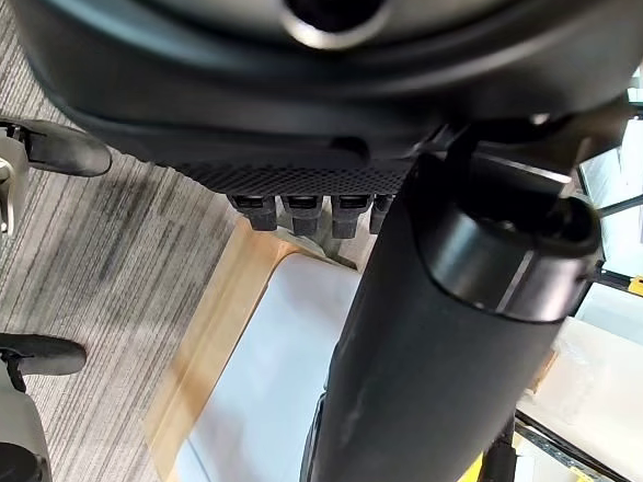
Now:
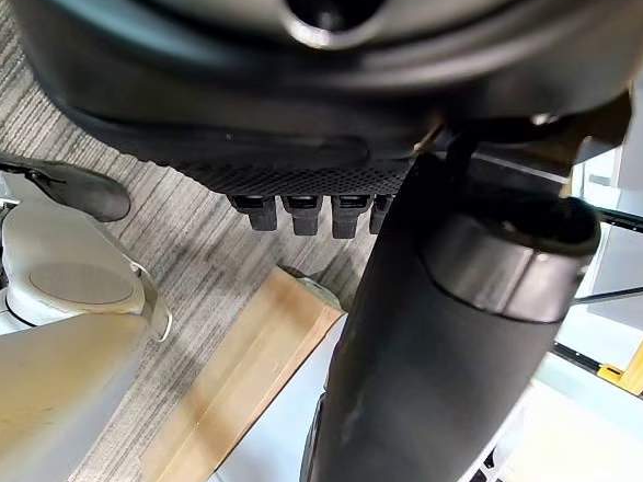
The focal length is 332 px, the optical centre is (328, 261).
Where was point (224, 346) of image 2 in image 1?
[202, 304]
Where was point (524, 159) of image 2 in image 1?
on the gripper
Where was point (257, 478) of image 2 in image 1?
[229, 420]
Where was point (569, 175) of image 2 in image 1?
on the gripper
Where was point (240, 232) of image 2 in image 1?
hidden
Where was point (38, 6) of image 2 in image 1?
on the gripper
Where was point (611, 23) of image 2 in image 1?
on the gripper
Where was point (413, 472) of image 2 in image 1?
on the gripper
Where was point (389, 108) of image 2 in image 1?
on the gripper
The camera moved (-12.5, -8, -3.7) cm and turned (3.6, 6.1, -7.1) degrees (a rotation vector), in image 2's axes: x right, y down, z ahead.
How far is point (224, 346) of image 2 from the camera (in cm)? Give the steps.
Same point in image 1: (202, 304)
Lens distortion: small
Without the rotation = (202, 304) rotated by (-3.6, -6.1, 7.1) degrees = (152, 309)
Shift in x = 152 - 224 = -72 px
Pixels from centre = 152 - 328 = -176 px
Depth = (focal length * move right - pixels from centre * move ahead) / shift = (332 * (-12.5) - (-176) * (-3.7)) / (-72) = (-4150 - 651.2) / (-72) = -4801.2 / (-72) = 66.7 cm
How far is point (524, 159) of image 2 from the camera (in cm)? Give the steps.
Same point in image 1: it moves with the camera, so can't triangulate
Estimated depth ≈ 5.5 cm
